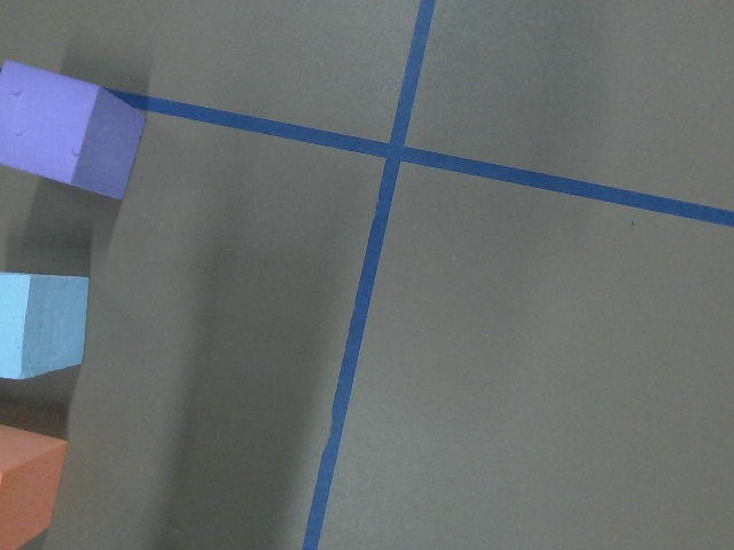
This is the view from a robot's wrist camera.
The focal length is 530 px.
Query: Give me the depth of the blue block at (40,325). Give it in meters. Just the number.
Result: 0.322
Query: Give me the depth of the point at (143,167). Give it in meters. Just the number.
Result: 0.369
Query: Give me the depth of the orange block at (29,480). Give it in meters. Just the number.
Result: 0.328
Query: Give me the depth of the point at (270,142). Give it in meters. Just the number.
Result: 0.366
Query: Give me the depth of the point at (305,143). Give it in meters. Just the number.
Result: 0.365
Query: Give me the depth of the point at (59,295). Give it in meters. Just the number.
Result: 0.338
